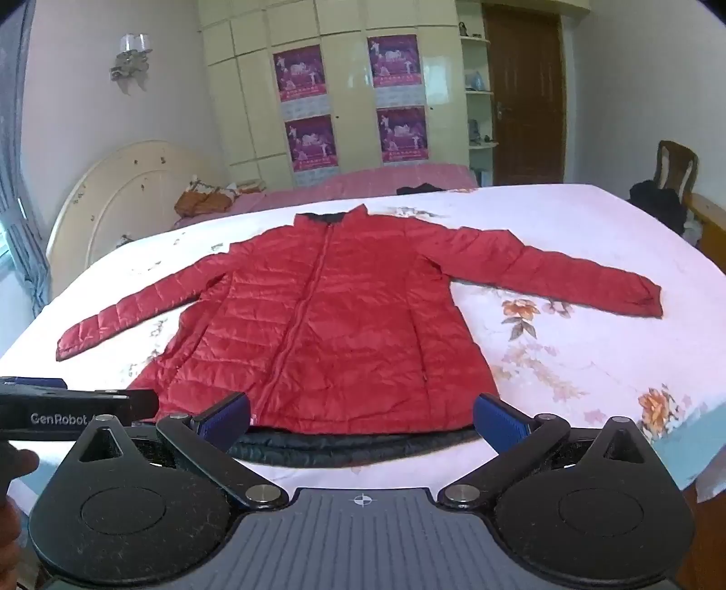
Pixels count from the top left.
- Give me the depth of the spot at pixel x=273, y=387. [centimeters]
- 35.0 cm from the camera.
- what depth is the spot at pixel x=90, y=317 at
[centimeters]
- The depth is 56.6 cm.
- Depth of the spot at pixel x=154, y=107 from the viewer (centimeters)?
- Approximately 154.6 cm.
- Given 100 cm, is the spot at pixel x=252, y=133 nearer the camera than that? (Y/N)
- N.
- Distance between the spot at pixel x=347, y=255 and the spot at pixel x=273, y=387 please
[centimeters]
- 34.1 cm or so.
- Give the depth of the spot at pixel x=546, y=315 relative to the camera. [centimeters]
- I'd estimate 42.6 cm.
